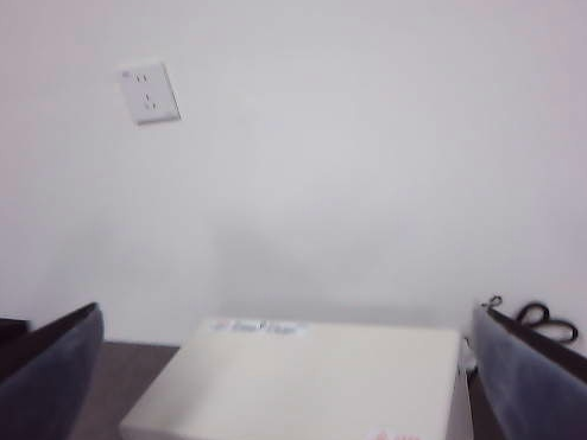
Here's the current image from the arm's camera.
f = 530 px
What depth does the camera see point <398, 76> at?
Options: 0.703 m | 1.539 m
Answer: 0.703 m
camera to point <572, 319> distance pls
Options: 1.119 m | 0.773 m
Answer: 0.773 m
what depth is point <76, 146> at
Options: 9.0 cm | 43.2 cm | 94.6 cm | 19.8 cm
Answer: 94.6 cm
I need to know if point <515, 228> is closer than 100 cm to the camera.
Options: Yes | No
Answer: Yes
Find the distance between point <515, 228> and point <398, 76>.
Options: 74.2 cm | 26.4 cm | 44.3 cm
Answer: 26.4 cm
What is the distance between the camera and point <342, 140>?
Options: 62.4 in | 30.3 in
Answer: 30.3 in
